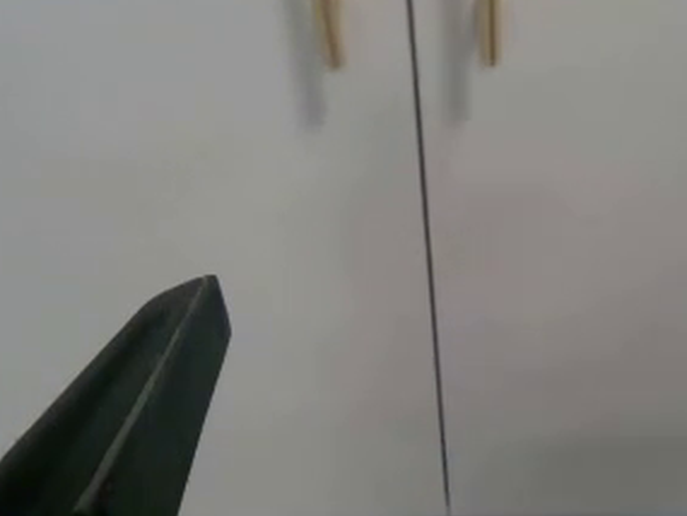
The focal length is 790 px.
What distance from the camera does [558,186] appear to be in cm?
49.2

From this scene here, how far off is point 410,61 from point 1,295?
33.1 cm

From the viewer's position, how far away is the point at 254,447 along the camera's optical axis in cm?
68.0

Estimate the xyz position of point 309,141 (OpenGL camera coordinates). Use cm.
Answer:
(-1.8, 6.9, -48.7)

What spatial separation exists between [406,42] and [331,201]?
0.380ft

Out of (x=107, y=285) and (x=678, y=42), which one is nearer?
(x=678, y=42)

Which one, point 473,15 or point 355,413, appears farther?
point 355,413

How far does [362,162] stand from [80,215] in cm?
18.5

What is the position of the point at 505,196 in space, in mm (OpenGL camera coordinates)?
(104, 39, -501)

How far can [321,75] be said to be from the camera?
45.9 centimetres

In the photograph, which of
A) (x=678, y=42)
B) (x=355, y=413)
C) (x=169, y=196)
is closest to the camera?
(x=678, y=42)

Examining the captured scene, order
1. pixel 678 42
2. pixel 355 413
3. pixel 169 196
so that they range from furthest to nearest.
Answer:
pixel 355 413 > pixel 169 196 > pixel 678 42

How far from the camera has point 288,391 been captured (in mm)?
632

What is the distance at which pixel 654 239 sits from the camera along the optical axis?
1.674ft

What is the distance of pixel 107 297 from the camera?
57.6 centimetres

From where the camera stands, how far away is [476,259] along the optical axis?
534 millimetres

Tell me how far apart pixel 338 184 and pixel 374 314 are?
113 millimetres

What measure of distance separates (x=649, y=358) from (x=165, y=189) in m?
0.372

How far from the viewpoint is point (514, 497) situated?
2.345 feet

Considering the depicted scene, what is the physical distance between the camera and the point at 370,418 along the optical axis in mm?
648

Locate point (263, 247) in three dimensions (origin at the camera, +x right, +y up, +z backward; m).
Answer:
(-0.051, 0.006, -0.540)

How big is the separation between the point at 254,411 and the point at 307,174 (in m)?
0.235

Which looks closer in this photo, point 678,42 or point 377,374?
point 678,42
